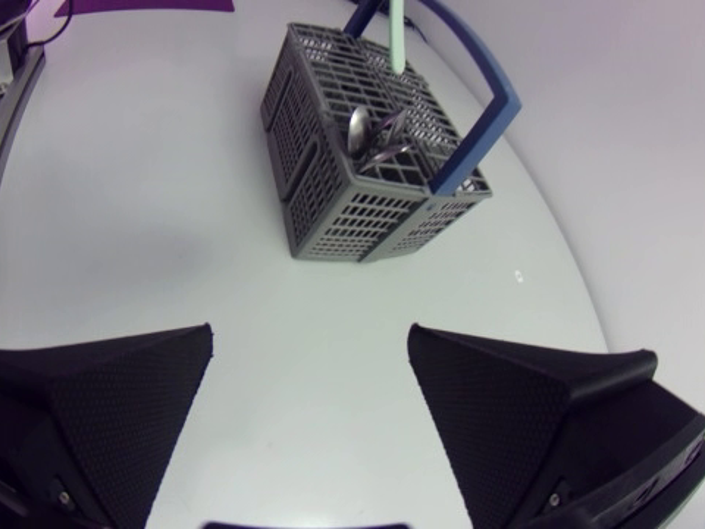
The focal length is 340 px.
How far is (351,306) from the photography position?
0.30 meters

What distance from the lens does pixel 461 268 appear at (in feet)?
1.29

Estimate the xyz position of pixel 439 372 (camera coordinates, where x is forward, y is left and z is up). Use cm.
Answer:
(9.4, -2.6, -3.2)

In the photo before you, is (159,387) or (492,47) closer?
(159,387)

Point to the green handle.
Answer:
(397, 36)

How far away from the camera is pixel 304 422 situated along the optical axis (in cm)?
23.4

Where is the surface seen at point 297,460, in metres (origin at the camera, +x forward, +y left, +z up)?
(0.217, 0.037, -0.148)

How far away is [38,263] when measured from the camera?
0.580 ft

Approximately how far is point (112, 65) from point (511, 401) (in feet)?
1.61

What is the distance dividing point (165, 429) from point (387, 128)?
19.7 cm

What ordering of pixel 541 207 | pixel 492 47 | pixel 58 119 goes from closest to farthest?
pixel 58 119
pixel 541 207
pixel 492 47

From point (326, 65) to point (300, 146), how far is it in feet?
0.25

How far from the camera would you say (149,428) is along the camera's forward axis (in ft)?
0.22

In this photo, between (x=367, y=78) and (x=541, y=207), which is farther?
(x=541, y=207)

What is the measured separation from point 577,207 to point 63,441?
0.77 metres

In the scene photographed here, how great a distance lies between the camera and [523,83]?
613 mm

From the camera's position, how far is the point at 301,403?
0.24 meters

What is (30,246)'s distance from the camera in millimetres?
176

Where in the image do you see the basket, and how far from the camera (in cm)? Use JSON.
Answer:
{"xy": [370, 155], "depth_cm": 20.7}
